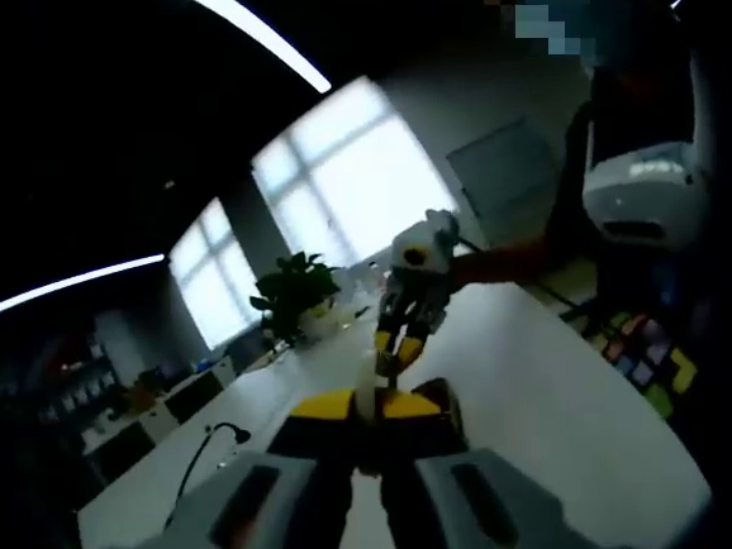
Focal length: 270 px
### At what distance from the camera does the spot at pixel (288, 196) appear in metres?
2.71 m

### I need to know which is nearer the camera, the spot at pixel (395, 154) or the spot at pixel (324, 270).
The spot at pixel (324, 270)

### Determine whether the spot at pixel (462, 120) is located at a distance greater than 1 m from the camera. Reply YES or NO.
YES

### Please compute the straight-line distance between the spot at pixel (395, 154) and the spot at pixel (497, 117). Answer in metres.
1.07 m

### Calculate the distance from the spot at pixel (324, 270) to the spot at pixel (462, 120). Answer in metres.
2.00 m

